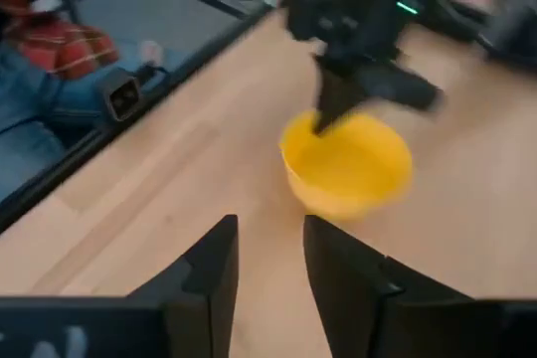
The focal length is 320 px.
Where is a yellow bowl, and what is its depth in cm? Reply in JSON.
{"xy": [348, 165], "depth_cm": 37.7}
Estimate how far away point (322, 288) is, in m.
0.087
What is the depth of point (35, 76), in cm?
46.6
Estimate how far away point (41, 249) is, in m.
0.333
